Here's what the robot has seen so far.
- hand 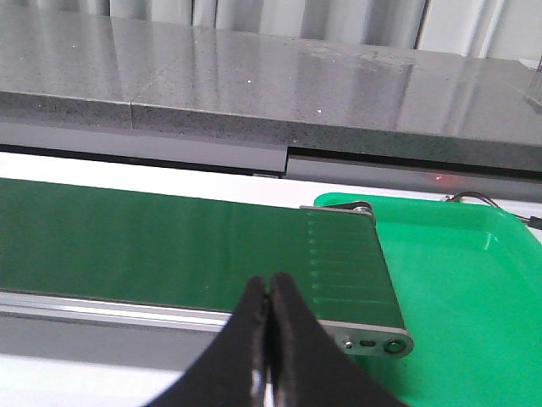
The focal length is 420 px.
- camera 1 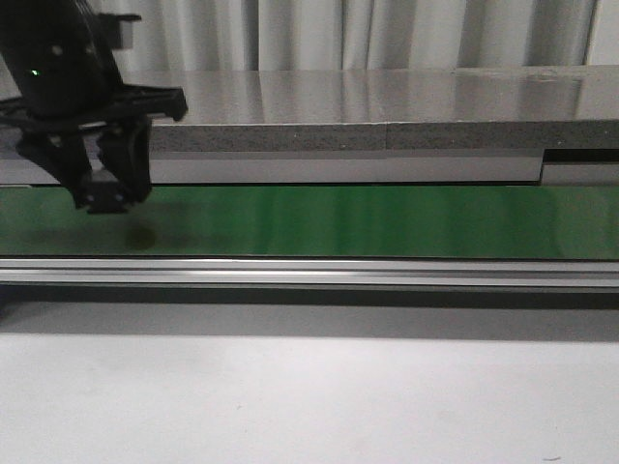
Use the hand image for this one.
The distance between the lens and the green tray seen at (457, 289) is 45.2 cm.
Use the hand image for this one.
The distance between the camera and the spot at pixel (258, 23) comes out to 110.6 cm.
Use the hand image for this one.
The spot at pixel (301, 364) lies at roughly 7.2 cm from the camera.
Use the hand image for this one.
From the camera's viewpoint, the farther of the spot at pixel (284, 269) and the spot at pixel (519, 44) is the spot at pixel (519, 44).
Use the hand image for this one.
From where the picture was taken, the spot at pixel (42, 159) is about 61.4 cm away.
